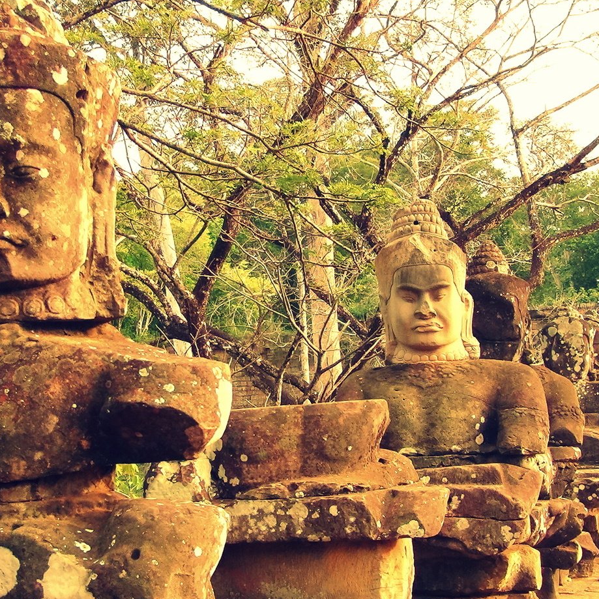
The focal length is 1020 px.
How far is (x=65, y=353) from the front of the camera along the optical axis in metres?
2.86

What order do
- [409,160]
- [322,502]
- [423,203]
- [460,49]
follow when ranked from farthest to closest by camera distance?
1. [409,160]
2. [460,49]
3. [423,203]
4. [322,502]

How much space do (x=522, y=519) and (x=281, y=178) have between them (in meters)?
3.16

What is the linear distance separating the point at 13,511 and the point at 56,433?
0.80 ft

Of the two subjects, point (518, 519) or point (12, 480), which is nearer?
point (12, 480)

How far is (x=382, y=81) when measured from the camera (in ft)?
29.8

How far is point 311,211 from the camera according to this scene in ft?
34.4

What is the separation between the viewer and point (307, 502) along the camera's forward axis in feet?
11.7

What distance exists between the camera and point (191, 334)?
9276 mm

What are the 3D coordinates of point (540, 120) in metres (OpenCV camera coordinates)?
(3.04, -2.27, 12.92)

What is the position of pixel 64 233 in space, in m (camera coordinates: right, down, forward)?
(-0.70, -0.20, 3.01)

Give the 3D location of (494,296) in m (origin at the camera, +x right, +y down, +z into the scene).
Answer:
(1.35, -0.02, 7.08)

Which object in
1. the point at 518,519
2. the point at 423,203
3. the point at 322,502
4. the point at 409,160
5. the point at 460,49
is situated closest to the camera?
the point at 322,502

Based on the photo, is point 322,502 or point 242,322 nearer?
point 322,502

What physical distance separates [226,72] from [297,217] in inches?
56.8

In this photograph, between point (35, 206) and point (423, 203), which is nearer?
point (35, 206)

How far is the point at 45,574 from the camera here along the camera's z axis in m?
2.62

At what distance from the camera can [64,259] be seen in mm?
2998

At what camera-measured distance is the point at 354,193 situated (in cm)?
742

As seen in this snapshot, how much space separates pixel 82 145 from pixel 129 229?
20.9 feet

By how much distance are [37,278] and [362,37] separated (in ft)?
21.9

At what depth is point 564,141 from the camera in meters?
15.4

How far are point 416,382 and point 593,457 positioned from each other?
377 cm
